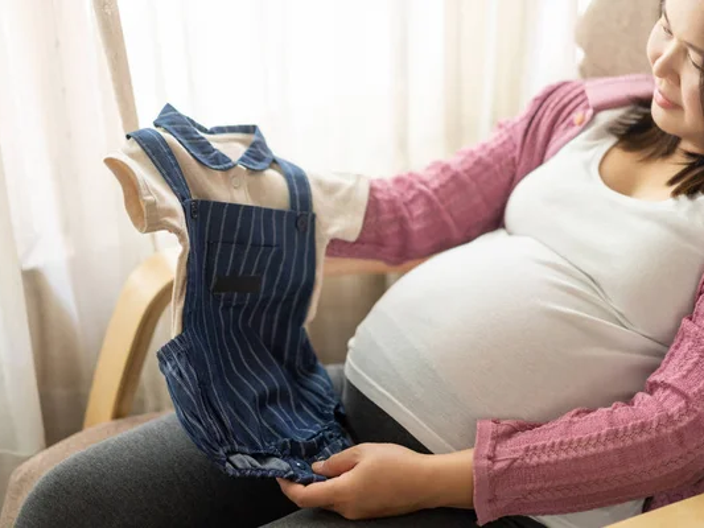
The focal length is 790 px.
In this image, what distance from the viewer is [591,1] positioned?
43.5 inches

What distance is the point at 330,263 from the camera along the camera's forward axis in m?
1.04

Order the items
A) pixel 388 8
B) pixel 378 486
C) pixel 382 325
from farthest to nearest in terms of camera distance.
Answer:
1. pixel 388 8
2. pixel 382 325
3. pixel 378 486

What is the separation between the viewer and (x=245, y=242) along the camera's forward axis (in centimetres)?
91

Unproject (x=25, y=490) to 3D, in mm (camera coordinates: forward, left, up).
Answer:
(1018, 419, -291)

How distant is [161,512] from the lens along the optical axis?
0.87m

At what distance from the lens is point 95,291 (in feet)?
4.11

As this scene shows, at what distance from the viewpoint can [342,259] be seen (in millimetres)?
1040

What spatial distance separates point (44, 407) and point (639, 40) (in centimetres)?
109

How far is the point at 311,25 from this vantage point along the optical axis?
1182 millimetres

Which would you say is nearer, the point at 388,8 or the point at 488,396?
the point at 488,396

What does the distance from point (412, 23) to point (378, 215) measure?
381 mm

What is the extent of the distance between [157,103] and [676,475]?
823 mm

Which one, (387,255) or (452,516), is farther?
(387,255)

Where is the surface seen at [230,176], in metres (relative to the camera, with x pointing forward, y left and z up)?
(0.90, 0.14, 0.10)

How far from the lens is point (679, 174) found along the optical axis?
0.90 metres

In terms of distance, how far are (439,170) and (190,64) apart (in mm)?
386

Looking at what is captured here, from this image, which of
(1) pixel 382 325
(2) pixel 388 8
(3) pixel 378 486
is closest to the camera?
(3) pixel 378 486

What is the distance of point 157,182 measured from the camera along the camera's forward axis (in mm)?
824

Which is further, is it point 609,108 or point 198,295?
point 609,108

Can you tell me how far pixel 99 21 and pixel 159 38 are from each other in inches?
5.7

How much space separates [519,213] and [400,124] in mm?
339

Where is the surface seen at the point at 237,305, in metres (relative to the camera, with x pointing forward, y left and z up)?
(0.93, 0.14, -0.05)
